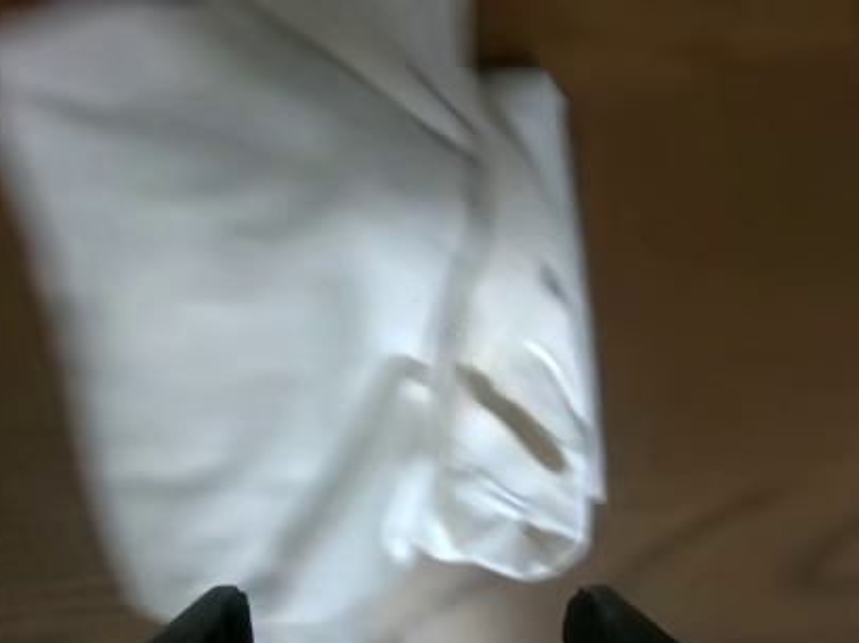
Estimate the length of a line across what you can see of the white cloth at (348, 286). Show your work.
Actual size ~ 19.4 cm
Edge pixels: (68, 369), (572, 220)
Size in the image = sqrt((572 - 68)**2 + (369 - 220)**2) = 526 px
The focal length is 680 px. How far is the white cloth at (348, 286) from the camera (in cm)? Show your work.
Depth = focal length * actual size / size in the image = 680 * 19.4 / 526 = 25.1 cm
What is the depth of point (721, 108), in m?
0.272
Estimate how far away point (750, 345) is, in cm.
29.5
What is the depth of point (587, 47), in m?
0.259
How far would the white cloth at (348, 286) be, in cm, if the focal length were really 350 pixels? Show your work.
Depth = focal length * actual size / size in the image = 350 * 19.4 / 526 = 12.9 cm
